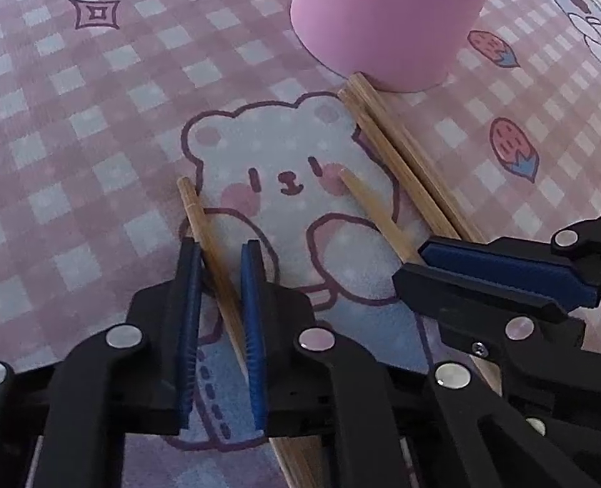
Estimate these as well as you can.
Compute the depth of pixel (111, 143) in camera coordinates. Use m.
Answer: The depth is 0.136 m.
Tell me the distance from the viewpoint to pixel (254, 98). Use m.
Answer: Maybe 0.156 m.
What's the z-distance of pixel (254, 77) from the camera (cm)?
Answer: I'd say 16.0 cm.
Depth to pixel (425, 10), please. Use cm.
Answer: Depth: 13.5 cm.
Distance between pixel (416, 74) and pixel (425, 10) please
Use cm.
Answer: About 3.3 cm.
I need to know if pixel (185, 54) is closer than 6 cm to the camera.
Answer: No
